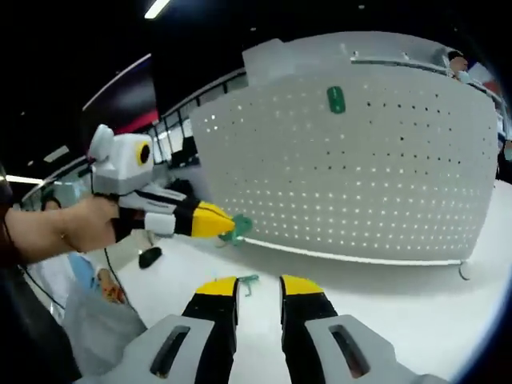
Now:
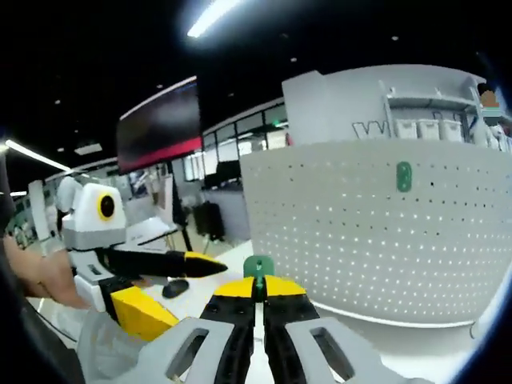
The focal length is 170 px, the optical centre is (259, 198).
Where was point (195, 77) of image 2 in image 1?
[150, 54]
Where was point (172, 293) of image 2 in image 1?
[148, 260]
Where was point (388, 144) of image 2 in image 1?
[316, 75]
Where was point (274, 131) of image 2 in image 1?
hidden
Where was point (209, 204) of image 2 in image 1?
[179, 181]
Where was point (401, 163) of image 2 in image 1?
[331, 88]
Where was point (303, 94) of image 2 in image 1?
[264, 62]
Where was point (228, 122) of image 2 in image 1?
[190, 98]
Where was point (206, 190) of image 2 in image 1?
[175, 168]
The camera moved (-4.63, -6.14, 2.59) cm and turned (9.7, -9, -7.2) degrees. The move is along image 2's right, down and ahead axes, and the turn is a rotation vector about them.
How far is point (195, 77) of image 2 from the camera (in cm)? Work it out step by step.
Match in image 1: (150, 54)
Lens distortion: too large to triangulate
Estimated depth ≈ 54.2 cm
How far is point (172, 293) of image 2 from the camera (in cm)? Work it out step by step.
Match in image 1: (148, 260)
Lens distortion: too large to triangulate
Estimated depth ≈ 40.7 cm
